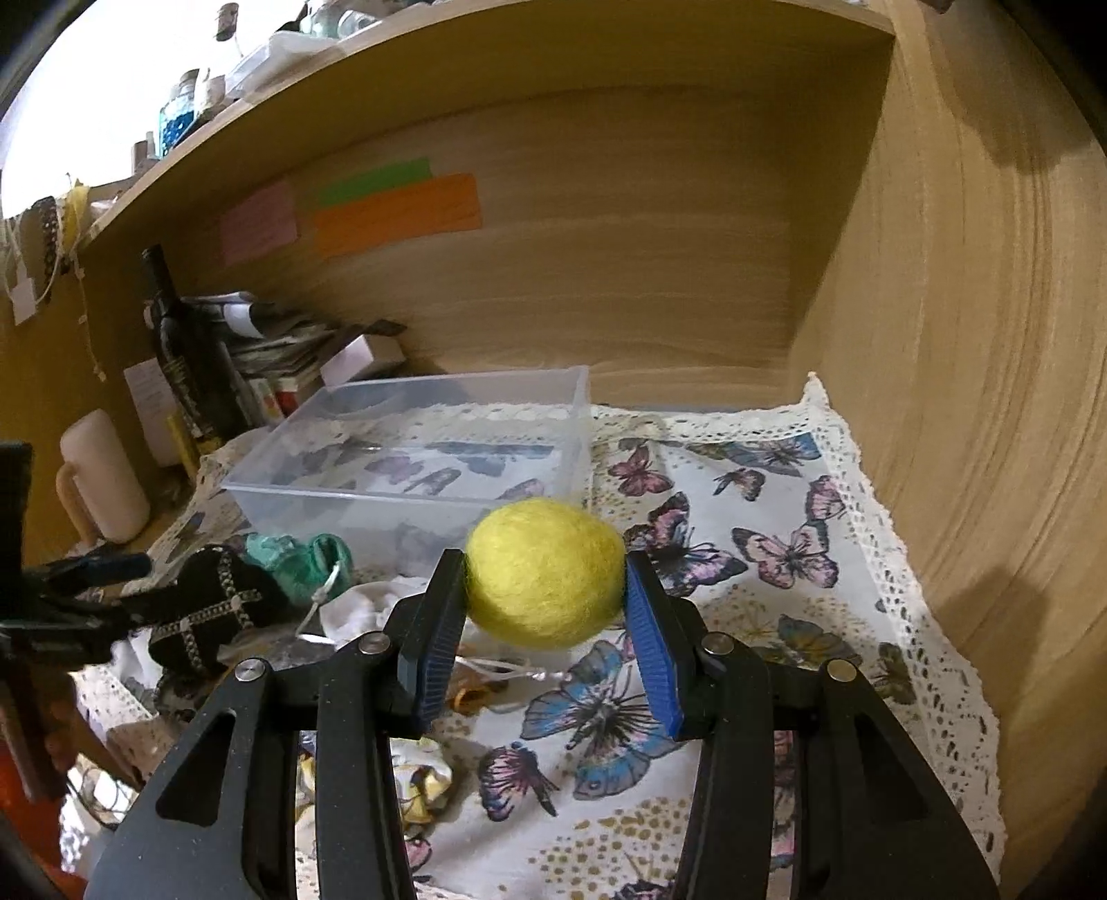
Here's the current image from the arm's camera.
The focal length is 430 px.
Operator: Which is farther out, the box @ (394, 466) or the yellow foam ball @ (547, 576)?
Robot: The box.
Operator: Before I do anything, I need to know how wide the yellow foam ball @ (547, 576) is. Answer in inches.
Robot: ~1.6 in.
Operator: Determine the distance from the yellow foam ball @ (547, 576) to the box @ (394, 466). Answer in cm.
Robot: ~31.3 cm.
